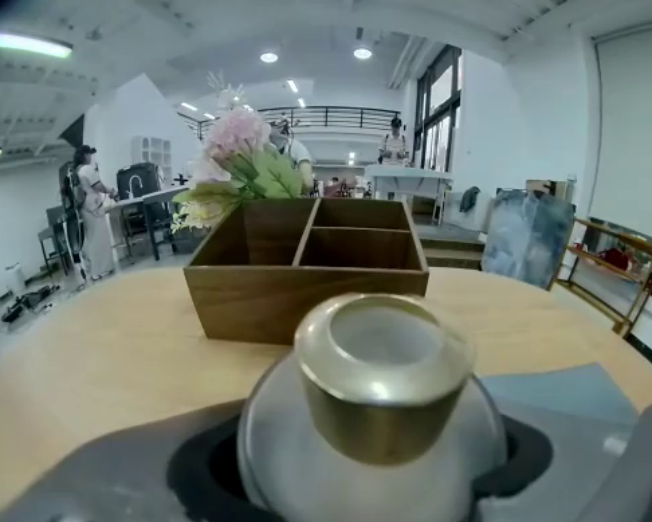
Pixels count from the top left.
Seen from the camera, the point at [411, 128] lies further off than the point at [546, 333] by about 5.031 m.
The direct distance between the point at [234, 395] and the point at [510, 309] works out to 0.306 m.
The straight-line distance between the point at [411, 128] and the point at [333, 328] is 6.880 m.
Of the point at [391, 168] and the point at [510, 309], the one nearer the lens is the point at [510, 309].
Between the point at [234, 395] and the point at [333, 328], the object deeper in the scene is the point at [234, 395].
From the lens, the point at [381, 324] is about 0.064 m away.
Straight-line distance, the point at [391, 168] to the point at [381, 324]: 2.779 m.
